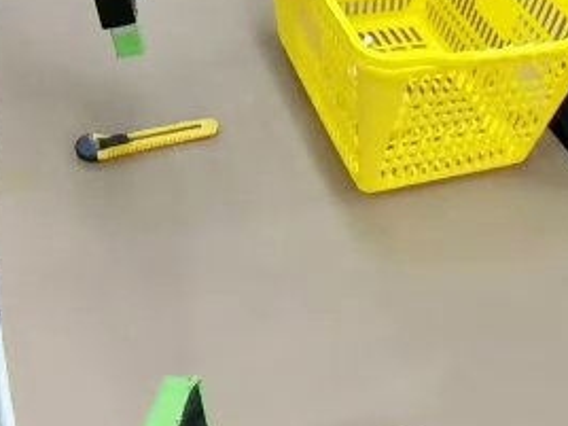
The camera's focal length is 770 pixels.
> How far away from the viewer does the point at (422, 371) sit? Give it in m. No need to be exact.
about 0.61 m
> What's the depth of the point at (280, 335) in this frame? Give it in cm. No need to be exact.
about 63 cm
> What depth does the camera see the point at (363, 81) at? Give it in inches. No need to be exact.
about 24 in
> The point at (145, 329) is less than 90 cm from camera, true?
yes
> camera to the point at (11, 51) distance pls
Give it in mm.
about 866 mm
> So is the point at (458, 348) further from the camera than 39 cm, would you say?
yes
